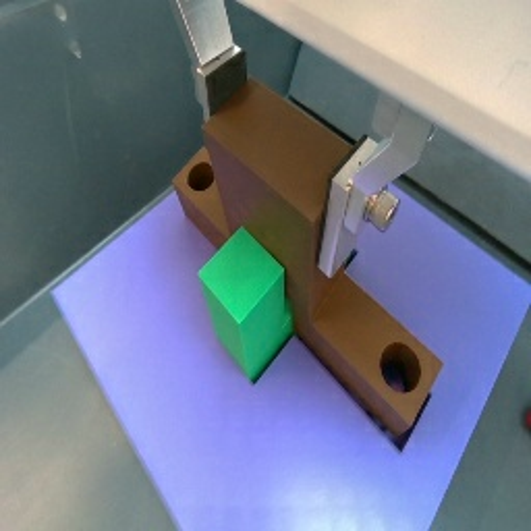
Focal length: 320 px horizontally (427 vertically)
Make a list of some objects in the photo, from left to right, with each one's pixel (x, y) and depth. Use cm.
green block: [243, 285]; 15.1 cm
purple board: [291, 449]; 16.9 cm

